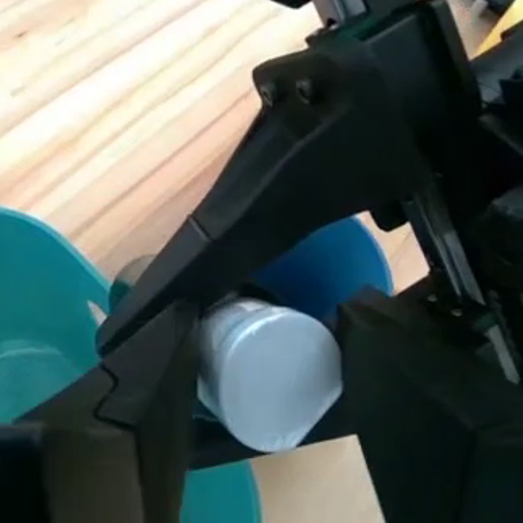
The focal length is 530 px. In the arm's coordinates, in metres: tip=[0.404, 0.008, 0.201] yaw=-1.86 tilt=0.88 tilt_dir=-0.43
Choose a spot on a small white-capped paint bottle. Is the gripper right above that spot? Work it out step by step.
Small white-capped paint bottle: pixel (267, 368)
Spot straight below the gripper: (271, 326)
Gap right in the image ≈ -0.003 m
Gap up in the image ≈ -0.011 m
Image right, in the arm's axes = (cos(yaw), sin(yaw)) = (cos(-1.86), sin(-1.86)) = (-0.285, -0.958)
Image up, in the arm's axes = (-sin(yaw), cos(yaw)) = (0.958, -0.285)
Move = gap right * image right + gap up * image up = -0.003 * (-0.285, -0.958) + (-0.011) * (0.958, -0.285) = (-0.010, 0.006) m
Target = tip + move = (0.404, 0.008) + (-0.010, 0.006) = (0.394, 0.014) m
Distance to move = sqrt((-0.010)^2 + 0.006^2) = 0.012 m
Lined up (within 0.02 m)? 0.012 < 0.02, so yes
